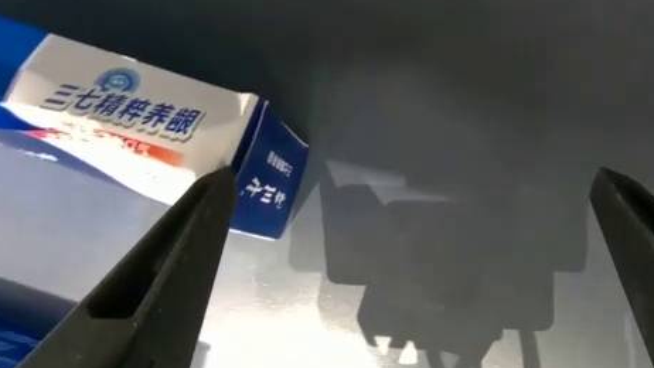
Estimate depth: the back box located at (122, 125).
Approximately 13.8 cm.
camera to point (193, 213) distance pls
Depth: 10.4 cm.
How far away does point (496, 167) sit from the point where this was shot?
It's 18.1 cm away.
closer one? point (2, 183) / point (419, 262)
Point (419, 262), by the look of it.
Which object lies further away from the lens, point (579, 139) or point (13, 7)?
Point (13, 7) is more distant.
